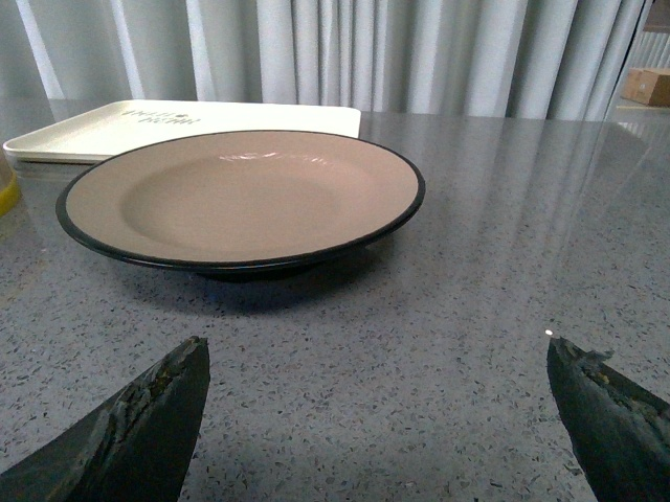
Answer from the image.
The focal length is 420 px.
[INFO] the point at x=72, y=82 distance from viewpoint: 0.720 meters.
[INFO] which farther the point at x=403, y=417 vs the point at x=488, y=247: The point at x=488, y=247.
[INFO] farther one between the point at x=600, y=411 and the point at x=319, y=326: The point at x=319, y=326.
[INFO] estimated depth of the point at x=551, y=452: 0.156 meters.
[INFO] the point at x=72, y=41 depth value: 0.694 meters.
[INFO] the point at x=403, y=417–the point at x=488, y=247 distance: 0.167 meters.
